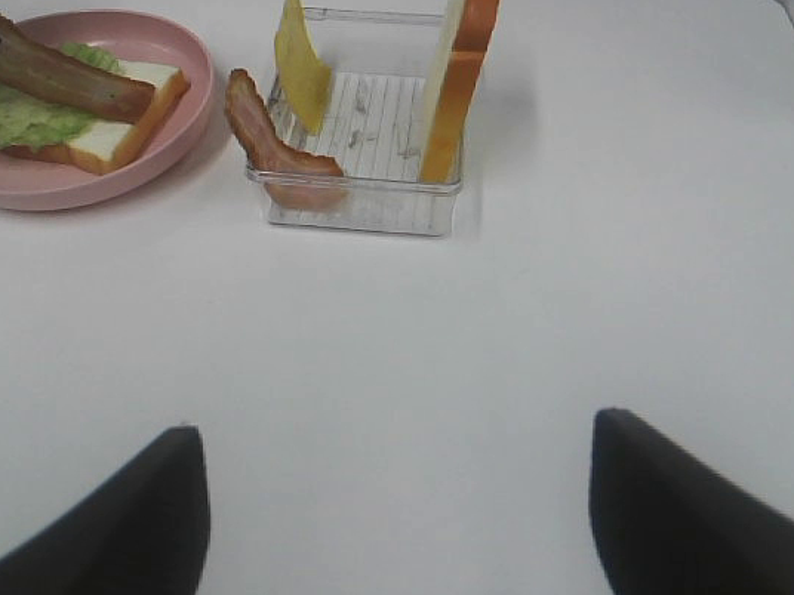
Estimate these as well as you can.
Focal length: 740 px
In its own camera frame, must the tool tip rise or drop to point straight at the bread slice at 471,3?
Up
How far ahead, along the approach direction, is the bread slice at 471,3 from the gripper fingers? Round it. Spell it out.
Thirty-four centimetres
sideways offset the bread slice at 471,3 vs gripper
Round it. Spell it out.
Right by five centimetres
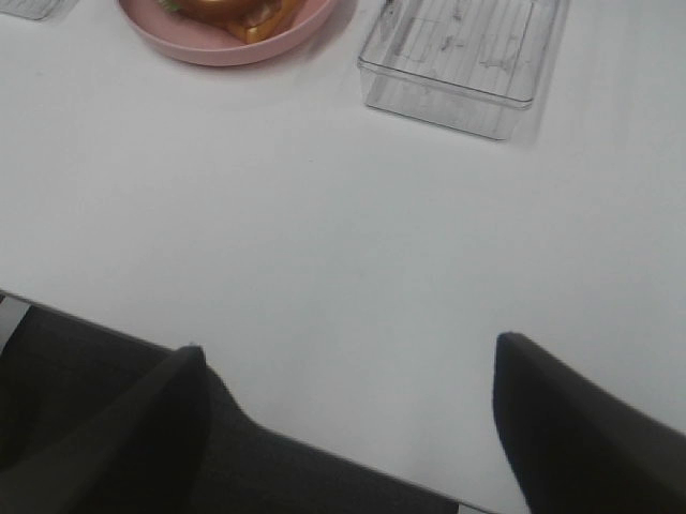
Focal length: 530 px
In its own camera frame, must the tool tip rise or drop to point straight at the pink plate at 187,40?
Up
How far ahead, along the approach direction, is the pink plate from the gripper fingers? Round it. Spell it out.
Thirty-nine centimetres
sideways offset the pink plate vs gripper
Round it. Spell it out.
Left by thirteen centimetres
